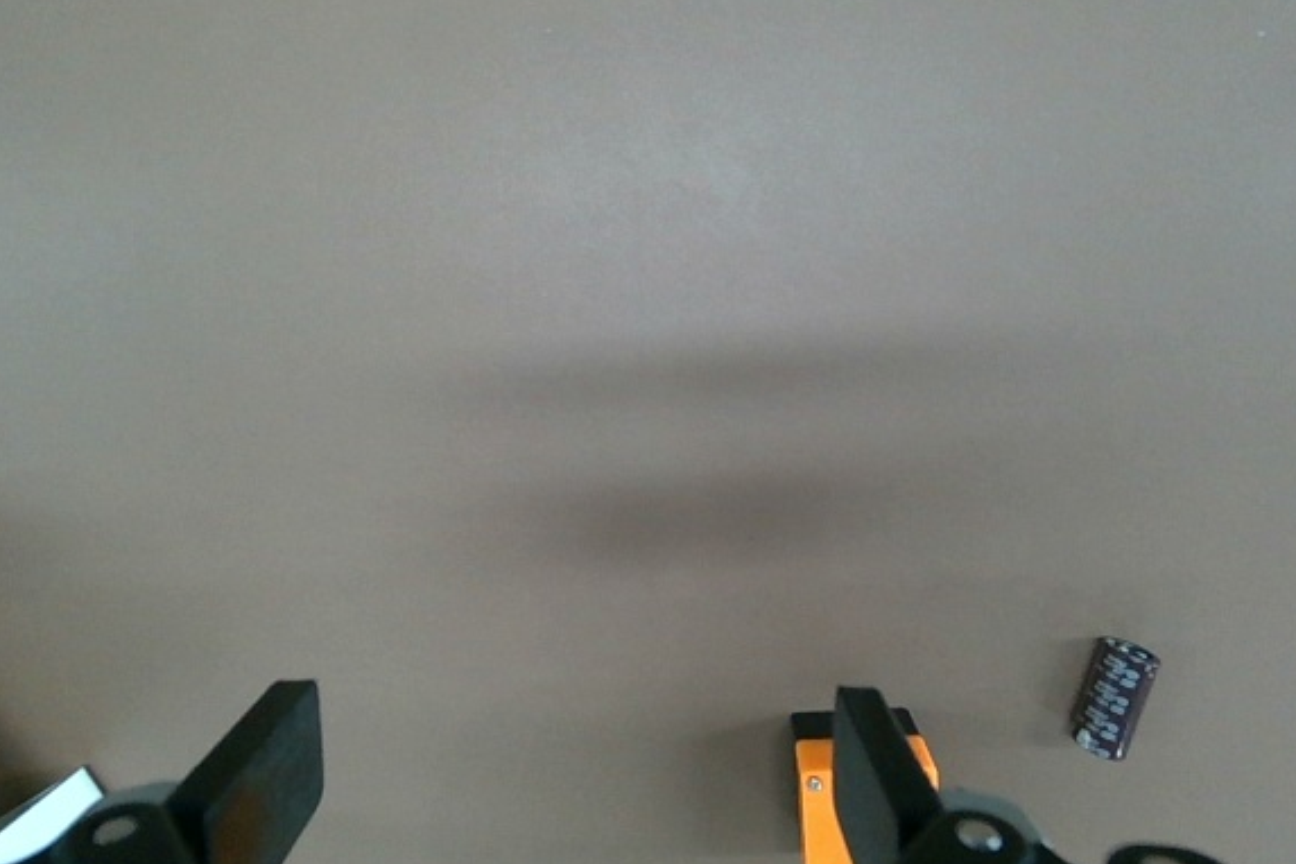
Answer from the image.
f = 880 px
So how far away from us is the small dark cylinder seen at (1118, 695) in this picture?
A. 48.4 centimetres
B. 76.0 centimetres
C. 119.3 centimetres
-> A. 48.4 centimetres
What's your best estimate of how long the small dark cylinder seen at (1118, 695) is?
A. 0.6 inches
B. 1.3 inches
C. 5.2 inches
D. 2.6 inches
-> D. 2.6 inches
